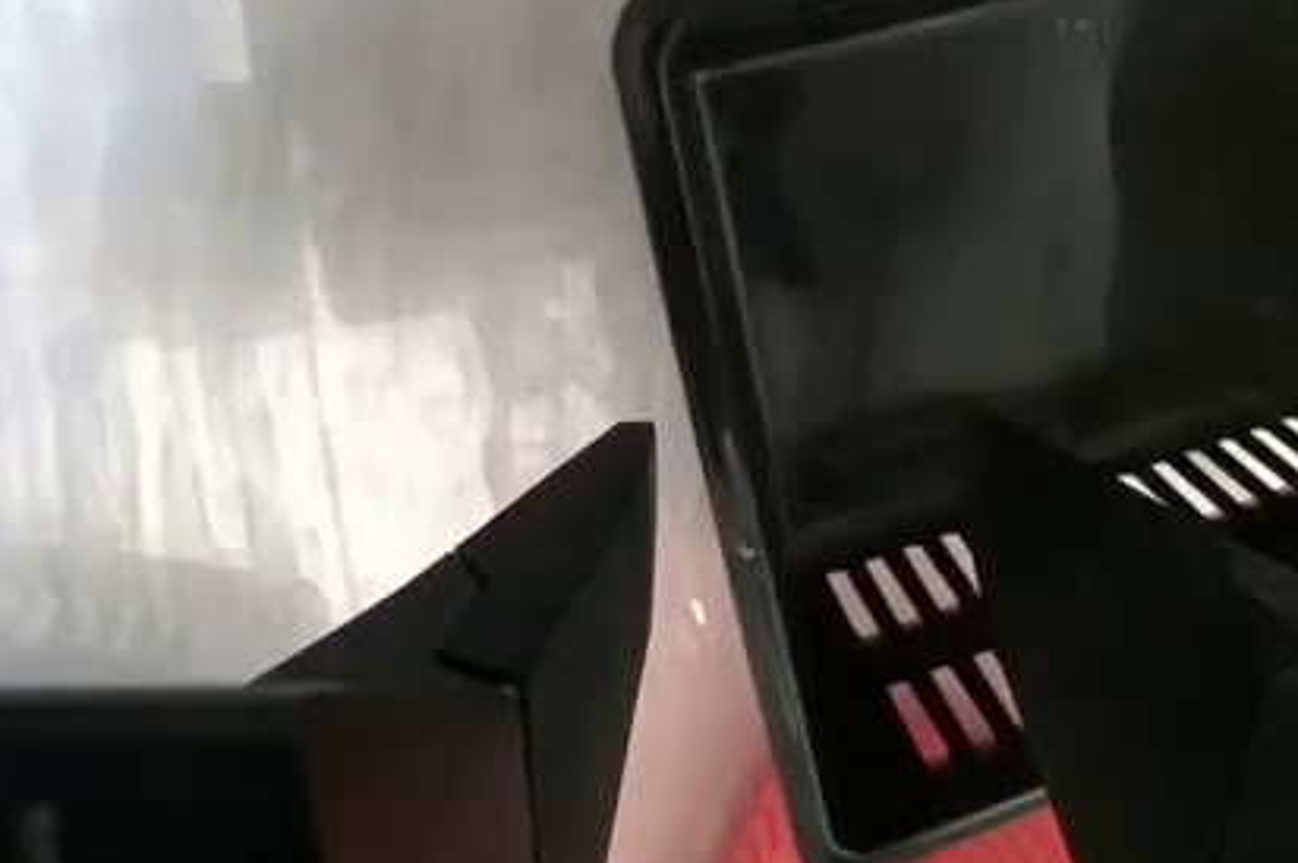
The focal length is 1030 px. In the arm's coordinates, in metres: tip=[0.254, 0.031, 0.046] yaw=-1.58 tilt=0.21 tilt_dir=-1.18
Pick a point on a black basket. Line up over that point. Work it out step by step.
Black basket: at (1157, 278)
Where the gripper would land: (745, 336)
Offset right in the picture ≈ 0.071 m
Offset up in the picture ≈ 0.005 m
Picture right, in the arm's axes = (cos(yaw), sin(yaw)) = (cos(-1.58), sin(-1.58)) = (-0.009, -1.000)
Picture up, in the arm's axes = (-sin(yaw), cos(yaw)) = (1.000, -0.009)
Move = offset right × picture right + offset up × picture up = 0.071 × (-0.009, -1.000) + 0.005 × (1.000, -0.009) = (0.004, -0.071) m
Goal = tip + move = (0.254, 0.031) + (0.004, -0.071) = (0.258, -0.040) m
Length of the move = √(0.004² + (-0.071)²) = 0.071 m
Lined up before the move (within 0.02 m)? 0.071 ≥ 0.02, so no
